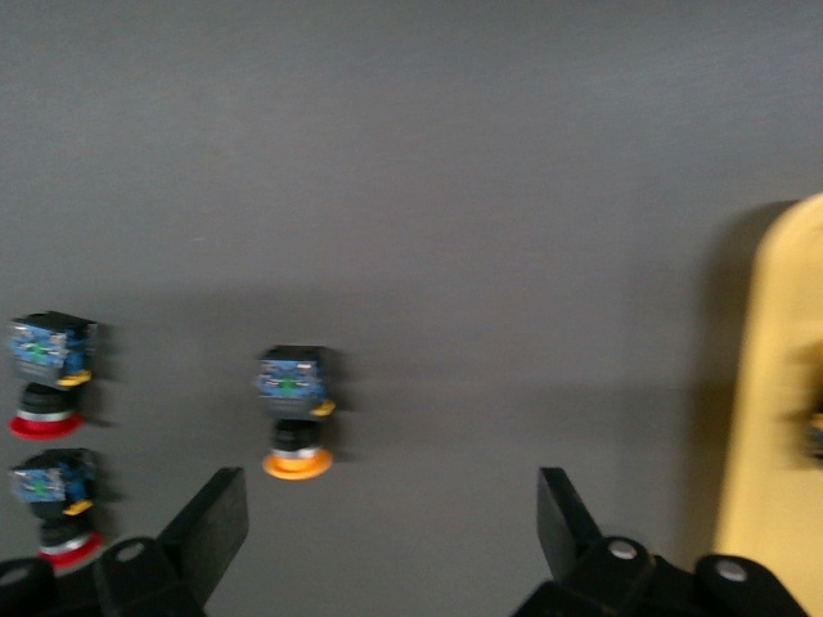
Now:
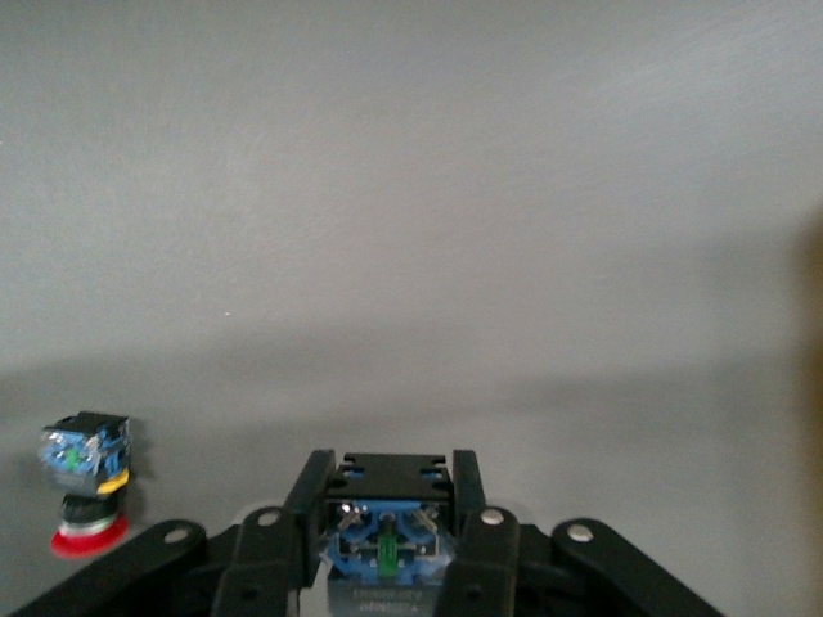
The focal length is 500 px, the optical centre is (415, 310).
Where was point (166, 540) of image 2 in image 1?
on the gripper
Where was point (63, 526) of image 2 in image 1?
[23, 410]
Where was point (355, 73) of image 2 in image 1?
[346, 33]
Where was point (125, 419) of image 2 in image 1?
[93, 323]
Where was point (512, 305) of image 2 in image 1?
[458, 269]
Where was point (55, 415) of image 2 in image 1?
[25, 310]
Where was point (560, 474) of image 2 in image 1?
[478, 425]
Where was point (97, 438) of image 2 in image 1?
[64, 336]
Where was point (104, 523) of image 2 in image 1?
[62, 414]
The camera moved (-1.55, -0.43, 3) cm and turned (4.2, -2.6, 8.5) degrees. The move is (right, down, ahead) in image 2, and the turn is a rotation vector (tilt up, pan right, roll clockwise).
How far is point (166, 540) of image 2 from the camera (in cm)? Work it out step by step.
In image 1: it moves with the camera, so can't triangulate
Depth by eye ~ 10.6 cm
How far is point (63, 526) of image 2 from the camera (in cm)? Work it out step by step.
In image 1: (23, 410)
Lens distortion: small
Corrected for the turn = (23, 410) rotated by (-4.2, 2.6, -8.5) degrees = (72, 500)
Disparity in y = 500 - 526 = -26 px
Pixels from centre = 500 - 310 = 190 px
Depth = (focal length * move down - pixels from centre * move ahead) / disparity = (500 * (-0.43) - 190 * 3) / (-26) = (-215 - 570) / (-26) = -785 / (-26) = 30.2 cm
